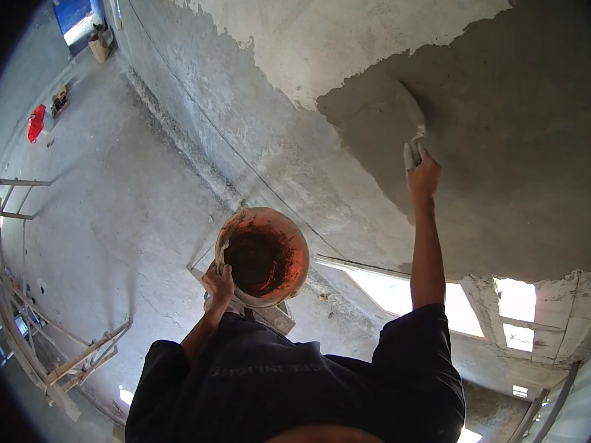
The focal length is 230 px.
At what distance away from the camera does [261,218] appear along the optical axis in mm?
697

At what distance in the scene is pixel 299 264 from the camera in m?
0.726

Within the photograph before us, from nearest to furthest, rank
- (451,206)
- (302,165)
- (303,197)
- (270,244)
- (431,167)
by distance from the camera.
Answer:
(431,167) → (451,206) → (270,244) → (302,165) → (303,197)

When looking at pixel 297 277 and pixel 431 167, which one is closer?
pixel 431 167

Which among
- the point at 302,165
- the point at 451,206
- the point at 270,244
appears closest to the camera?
the point at 451,206

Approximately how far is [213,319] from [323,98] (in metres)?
0.693

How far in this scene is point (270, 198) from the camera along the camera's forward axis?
177.7cm

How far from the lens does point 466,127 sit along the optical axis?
0.356 metres

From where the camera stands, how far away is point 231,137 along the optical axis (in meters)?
1.392

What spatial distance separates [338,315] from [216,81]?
3.008 m

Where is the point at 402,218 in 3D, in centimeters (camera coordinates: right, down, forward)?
(41.8, -1.1, 82.4)

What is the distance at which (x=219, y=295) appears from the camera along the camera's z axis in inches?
20.54

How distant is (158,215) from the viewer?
86.11 inches

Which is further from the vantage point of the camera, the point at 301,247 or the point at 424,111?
the point at 301,247

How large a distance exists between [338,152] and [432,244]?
0.516 m

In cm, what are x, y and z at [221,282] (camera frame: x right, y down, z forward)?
(-18.9, 15.3, 53.7)

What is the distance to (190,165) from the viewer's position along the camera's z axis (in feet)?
7.851

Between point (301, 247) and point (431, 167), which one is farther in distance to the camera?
point (301, 247)

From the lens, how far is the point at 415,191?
0.418 metres

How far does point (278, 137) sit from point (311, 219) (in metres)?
0.632

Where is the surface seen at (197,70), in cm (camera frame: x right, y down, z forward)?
(-58.3, -85.3, 100.0)

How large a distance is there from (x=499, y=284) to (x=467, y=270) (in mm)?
230

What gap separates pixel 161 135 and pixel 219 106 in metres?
1.537
